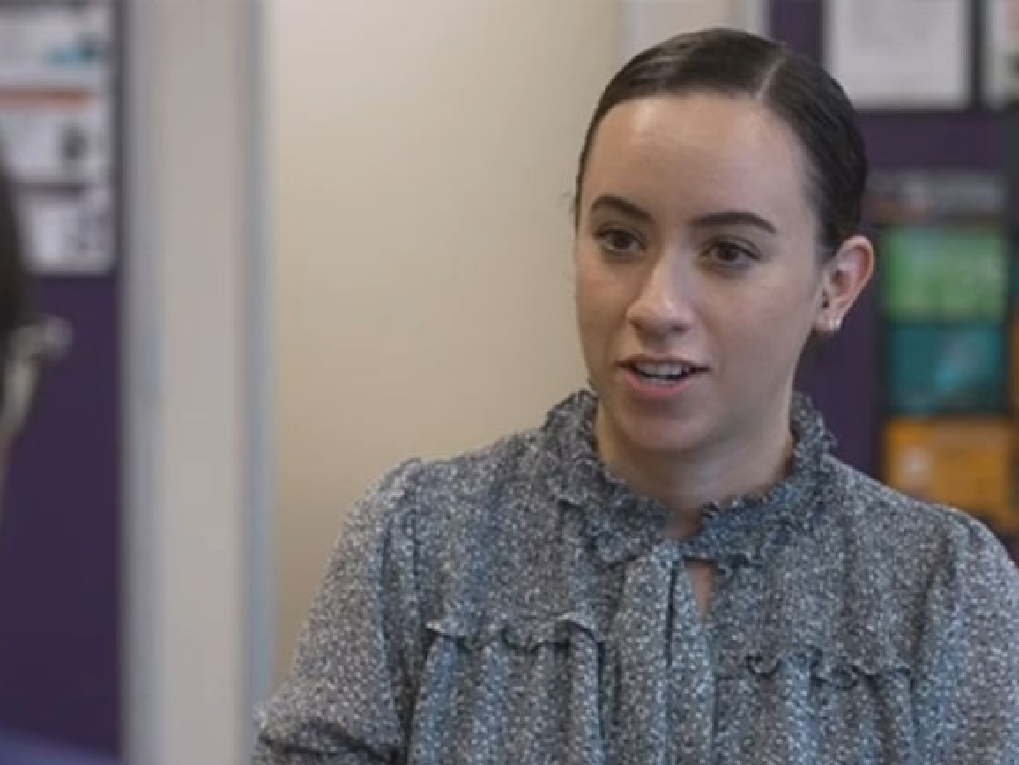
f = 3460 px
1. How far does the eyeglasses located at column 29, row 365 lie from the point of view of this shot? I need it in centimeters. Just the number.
144
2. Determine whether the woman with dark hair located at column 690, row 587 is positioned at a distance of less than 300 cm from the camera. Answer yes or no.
yes
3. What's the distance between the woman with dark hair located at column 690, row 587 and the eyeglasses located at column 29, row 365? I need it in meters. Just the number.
0.77
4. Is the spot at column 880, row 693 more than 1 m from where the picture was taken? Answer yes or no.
yes
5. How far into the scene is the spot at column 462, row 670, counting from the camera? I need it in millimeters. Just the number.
2104
